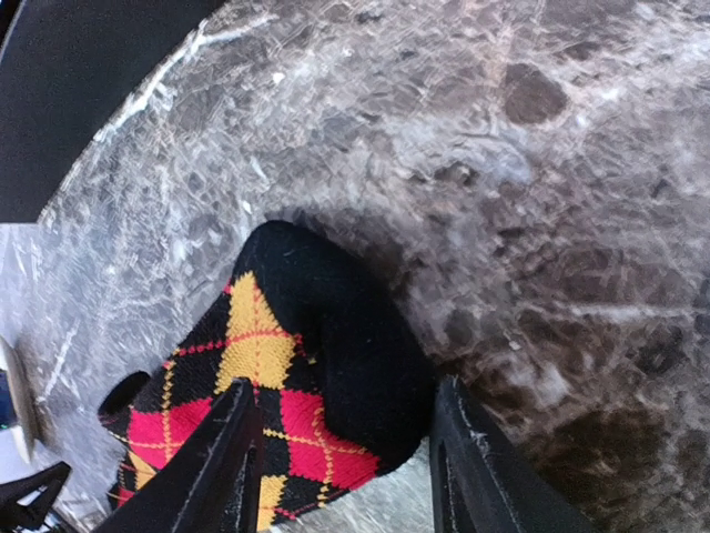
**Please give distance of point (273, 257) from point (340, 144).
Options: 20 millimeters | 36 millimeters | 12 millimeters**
36 millimeters

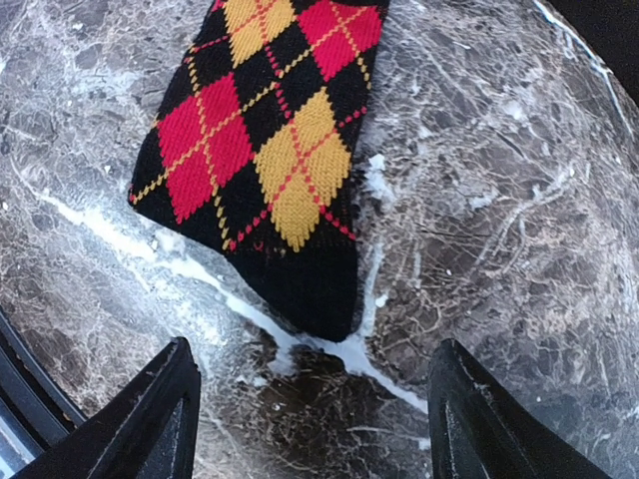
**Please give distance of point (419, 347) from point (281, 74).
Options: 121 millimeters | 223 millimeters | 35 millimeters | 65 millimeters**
121 millimeters

